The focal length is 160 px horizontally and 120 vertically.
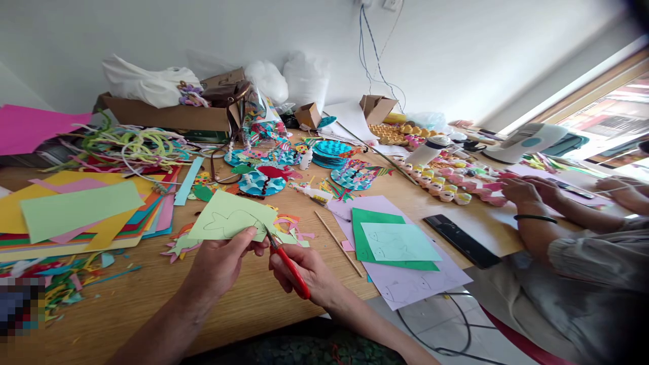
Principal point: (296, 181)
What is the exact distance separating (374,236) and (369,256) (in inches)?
2.52

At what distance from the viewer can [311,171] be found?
1.867 ft

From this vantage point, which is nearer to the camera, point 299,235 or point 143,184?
point 299,235

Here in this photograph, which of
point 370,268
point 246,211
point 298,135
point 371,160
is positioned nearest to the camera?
point 246,211

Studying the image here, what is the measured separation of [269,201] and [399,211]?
37.9 centimetres

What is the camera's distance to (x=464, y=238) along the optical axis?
41.5 centimetres

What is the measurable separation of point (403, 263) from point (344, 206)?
0.649 ft

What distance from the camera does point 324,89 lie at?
87.6 centimetres

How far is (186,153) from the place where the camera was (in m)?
0.506

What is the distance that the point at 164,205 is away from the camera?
36.5 centimetres

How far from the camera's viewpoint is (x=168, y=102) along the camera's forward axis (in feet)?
1.416

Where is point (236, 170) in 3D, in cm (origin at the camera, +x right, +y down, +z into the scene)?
(-15.0, -3.7, 40.0)

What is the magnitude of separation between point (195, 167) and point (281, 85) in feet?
2.352

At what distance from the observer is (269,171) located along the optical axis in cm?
38.9

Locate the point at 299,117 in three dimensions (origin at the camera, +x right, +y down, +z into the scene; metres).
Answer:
(0.019, -0.440, 0.818)

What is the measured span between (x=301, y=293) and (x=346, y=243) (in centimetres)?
20.6

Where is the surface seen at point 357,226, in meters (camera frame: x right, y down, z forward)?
(0.151, 0.147, 0.395)

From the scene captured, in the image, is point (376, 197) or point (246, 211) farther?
point (376, 197)

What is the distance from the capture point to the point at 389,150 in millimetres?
817

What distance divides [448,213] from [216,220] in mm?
648

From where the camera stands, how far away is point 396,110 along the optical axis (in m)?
1.304

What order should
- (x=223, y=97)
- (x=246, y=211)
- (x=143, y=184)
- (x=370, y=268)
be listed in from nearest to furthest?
(x=246, y=211) → (x=370, y=268) → (x=143, y=184) → (x=223, y=97)

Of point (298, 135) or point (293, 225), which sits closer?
point (293, 225)
